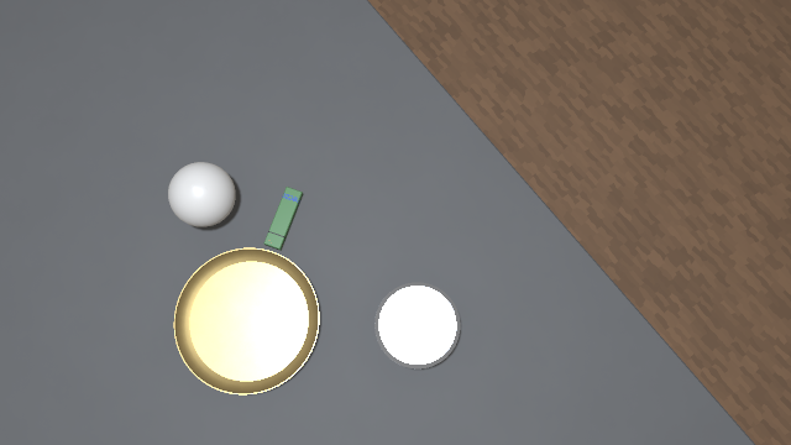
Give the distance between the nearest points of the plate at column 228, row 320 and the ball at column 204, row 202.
roughly 0.03 m
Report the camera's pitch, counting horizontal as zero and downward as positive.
roughly 78 degrees
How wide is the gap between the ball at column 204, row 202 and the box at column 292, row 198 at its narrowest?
roughly 0.04 m
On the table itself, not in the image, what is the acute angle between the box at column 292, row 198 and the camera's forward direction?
roughly 19 degrees
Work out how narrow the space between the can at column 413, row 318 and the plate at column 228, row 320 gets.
roughly 0.06 m
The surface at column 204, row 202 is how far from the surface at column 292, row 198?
roughly 0.09 m
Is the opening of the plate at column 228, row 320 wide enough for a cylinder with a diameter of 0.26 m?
nope
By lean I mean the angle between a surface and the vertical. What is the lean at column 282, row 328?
roughly 90 degrees
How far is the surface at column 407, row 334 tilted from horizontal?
roughly 0 degrees
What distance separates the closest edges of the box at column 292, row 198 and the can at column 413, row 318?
roughly 0.12 m
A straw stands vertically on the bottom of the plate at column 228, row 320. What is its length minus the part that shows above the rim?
roughly 0.01 m
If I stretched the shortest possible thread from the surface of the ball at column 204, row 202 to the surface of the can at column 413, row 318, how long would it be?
roughly 0.18 m
